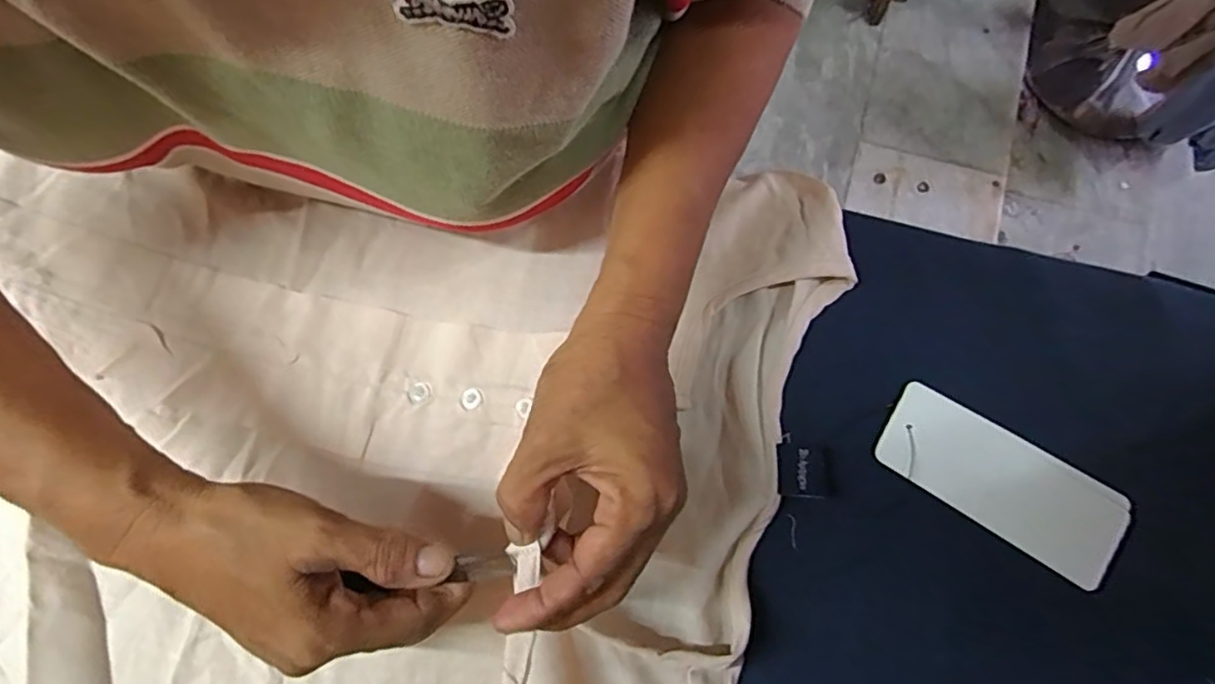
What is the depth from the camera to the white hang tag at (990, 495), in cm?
31.0
